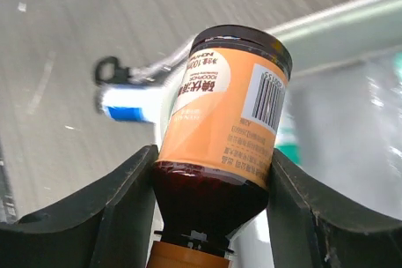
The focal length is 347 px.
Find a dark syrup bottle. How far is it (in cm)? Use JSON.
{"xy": [224, 122], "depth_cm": 12.1}
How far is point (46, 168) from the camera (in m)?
0.383
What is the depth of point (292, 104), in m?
0.260
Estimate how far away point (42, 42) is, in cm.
41.6
